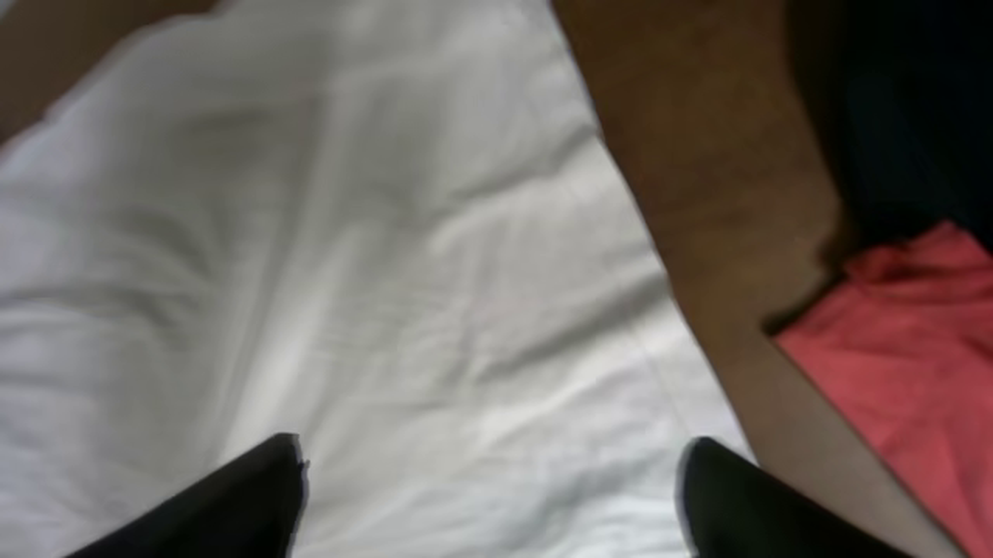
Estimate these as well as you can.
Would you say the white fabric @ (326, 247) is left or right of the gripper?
left
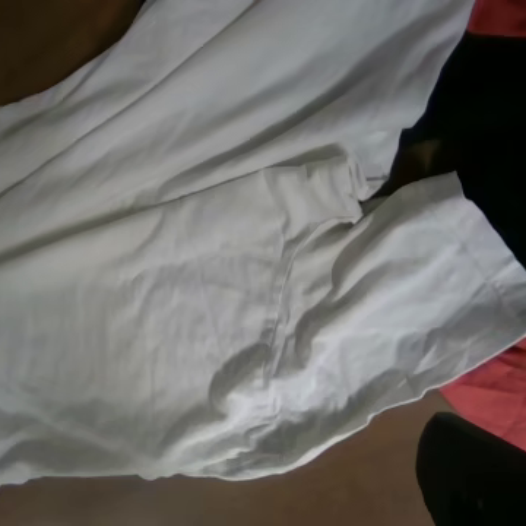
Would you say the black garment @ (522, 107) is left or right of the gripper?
right
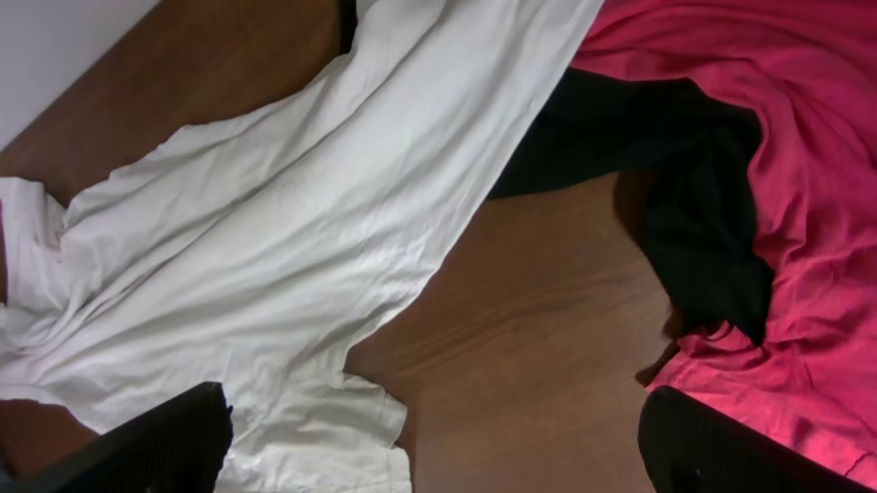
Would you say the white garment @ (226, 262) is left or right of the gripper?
left
